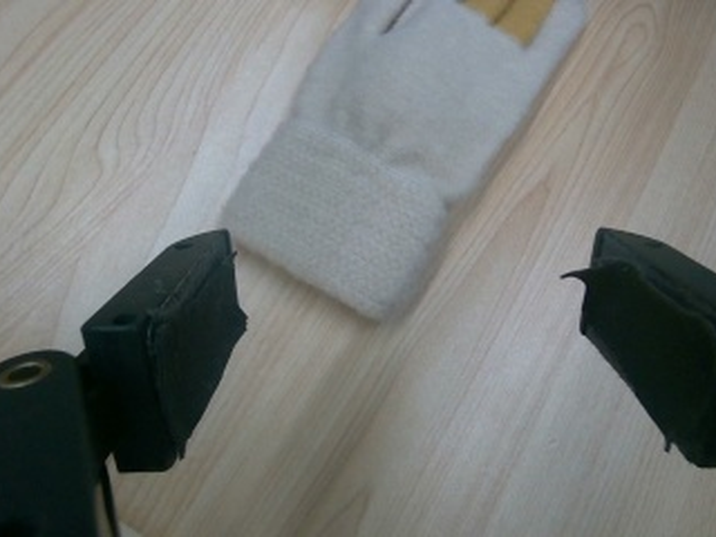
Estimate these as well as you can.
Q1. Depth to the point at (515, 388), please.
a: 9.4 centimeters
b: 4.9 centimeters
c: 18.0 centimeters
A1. c

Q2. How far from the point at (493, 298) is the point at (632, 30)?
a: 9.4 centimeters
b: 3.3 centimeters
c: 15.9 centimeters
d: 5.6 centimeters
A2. c

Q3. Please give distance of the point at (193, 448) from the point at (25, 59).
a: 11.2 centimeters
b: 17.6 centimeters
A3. b

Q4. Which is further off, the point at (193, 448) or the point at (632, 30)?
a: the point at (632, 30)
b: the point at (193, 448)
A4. a

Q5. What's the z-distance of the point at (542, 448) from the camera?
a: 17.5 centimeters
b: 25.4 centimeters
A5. a

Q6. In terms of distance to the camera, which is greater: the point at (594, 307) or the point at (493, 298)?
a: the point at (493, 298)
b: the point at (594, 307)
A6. a

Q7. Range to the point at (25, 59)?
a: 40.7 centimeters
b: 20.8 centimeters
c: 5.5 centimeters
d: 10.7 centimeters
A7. b

